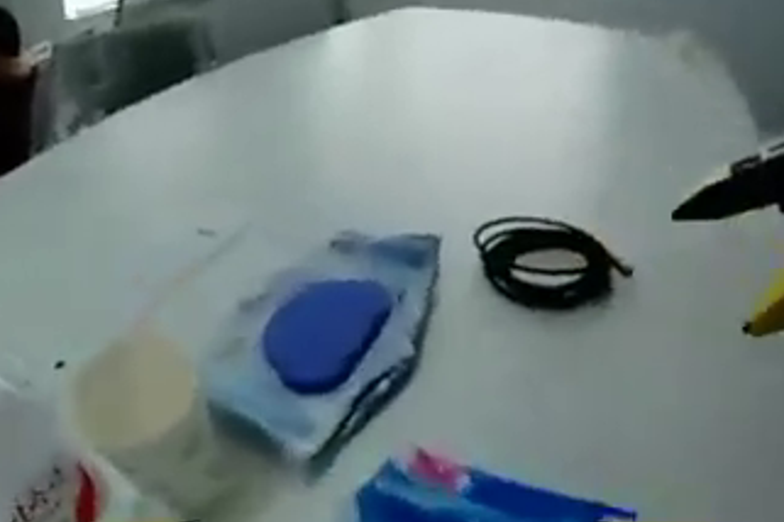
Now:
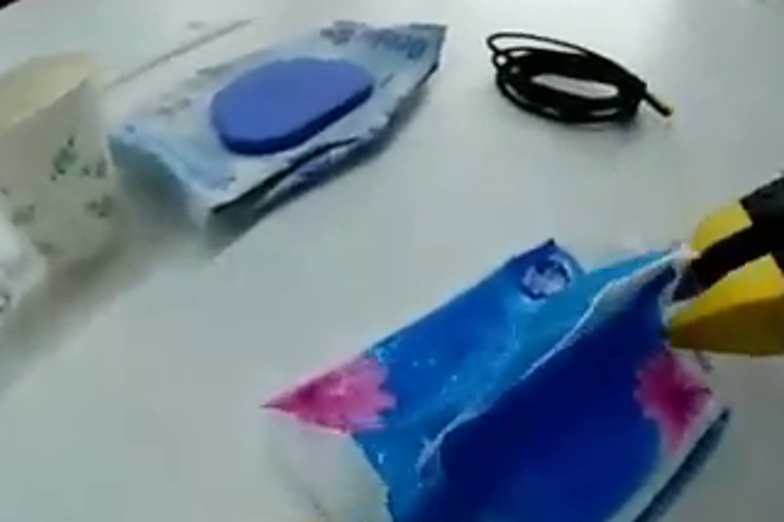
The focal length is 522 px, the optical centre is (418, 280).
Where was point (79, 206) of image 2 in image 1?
[201, 473]
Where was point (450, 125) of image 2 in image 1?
[459, 328]
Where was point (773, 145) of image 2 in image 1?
[723, 274]
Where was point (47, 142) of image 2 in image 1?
[178, 442]
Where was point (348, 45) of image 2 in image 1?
[355, 255]
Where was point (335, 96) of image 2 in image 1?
[364, 321]
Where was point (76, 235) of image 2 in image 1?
[200, 491]
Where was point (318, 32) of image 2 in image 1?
[327, 244]
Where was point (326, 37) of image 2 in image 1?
[334, 249]
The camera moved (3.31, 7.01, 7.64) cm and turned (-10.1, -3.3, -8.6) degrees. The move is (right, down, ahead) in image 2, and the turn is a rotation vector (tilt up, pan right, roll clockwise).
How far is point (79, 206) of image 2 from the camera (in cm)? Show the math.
Match in image 1: (201, 473)
Lens distortion: too large to triangulate
Estimated depth ~ 18.6 cm
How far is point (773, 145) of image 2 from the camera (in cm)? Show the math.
Match in image 1: (723, 274)
Lens distortion: too large to triangulate
Estimated depth ~ 32.0 cm
